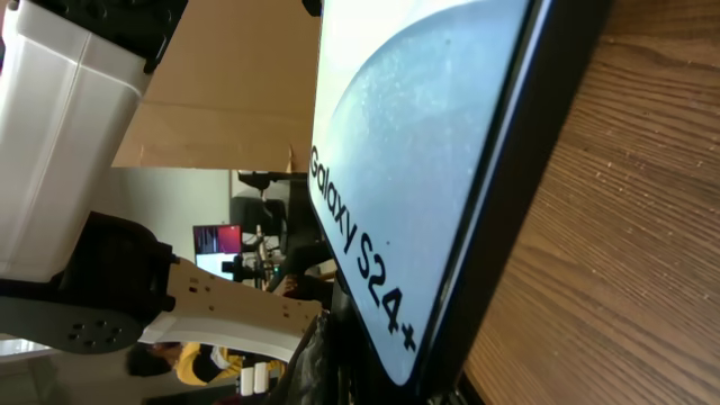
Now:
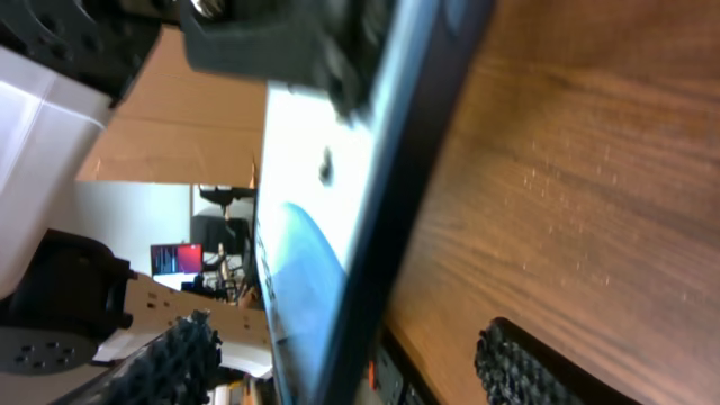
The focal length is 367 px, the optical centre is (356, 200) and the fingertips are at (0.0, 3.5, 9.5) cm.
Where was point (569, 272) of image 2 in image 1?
[653, 281]
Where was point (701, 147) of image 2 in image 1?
out of view
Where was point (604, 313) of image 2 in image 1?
[699, 333]
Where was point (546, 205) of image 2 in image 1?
[624, 201]
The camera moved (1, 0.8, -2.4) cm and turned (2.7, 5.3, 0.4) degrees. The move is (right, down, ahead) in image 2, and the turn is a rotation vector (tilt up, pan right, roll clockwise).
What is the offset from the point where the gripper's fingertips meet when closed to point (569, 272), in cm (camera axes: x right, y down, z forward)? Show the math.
Match in image 1: (653, 281)
Lens distortion: small
Without the rotation = (653, 281) rotated by (-2.7, -5.3, -0.4) degrees = (604, 291)
Parallax in x = 604 - 569 = 35 px
Pixels from centre = 604 - 356 = 248 px
Depth = (focal length * move right - pixels from centre * move ahead) / parallax = (367 * 1 - 248 * (-2.4)) / 35 = (367 - (-595.2)) / 35 = 962.2 / 35 = 27.5 cm
Right of the camera ≈ 16.2 cm
Down from the camera ≈ 5.5 cm
From the fingertips = (right, down, depth) - fingertips = (16.2, 5.5, 27.5) - (0.0, 3.5, 9.5) = (16.2, 2.0, 18.0) cm
Is that point where the fingertips would close? no
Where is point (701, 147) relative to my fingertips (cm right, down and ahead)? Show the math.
Match in image 1: out of view, so can't triangulate
Depth ≈ 20.4 cm
Right of the camera ≈ 19.4 cm
Down from the camera ≈ -3.0 cm
From the fingertips = (right, down, depth) - fingertips = (19.4, -3.0, 20.4) - (0.0, 3.5, 9.5) = (19.4, -6.5, 10.9) cm
Is that point where the fingertips would close? no
